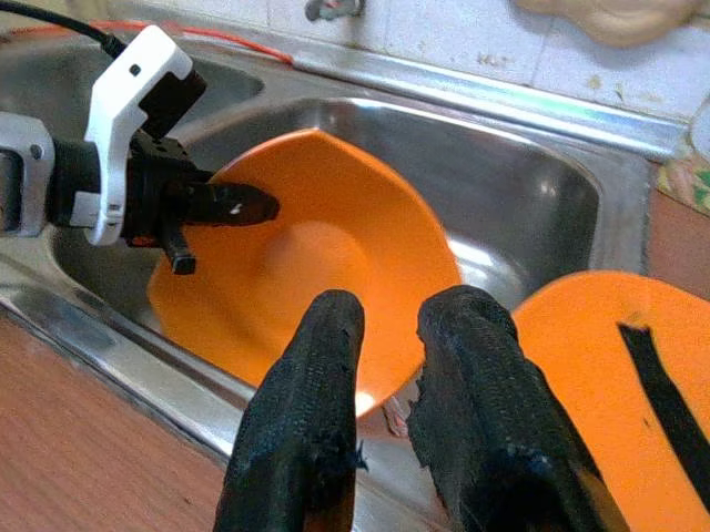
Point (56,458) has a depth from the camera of 7.1 in.
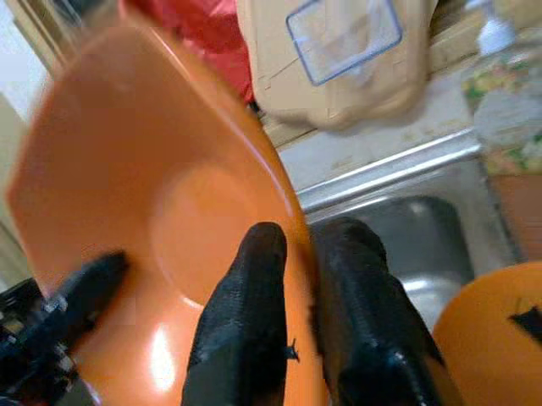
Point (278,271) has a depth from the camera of 2.9 in.
